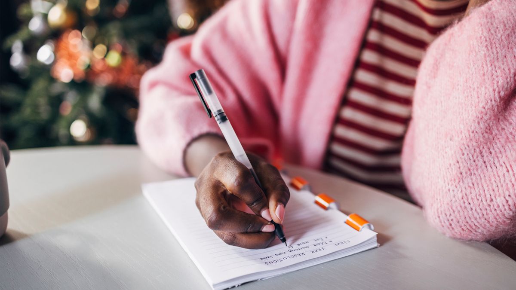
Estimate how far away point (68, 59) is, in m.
1.346
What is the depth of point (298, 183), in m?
0.529
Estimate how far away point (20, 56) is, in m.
1.361
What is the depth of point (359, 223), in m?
0.422
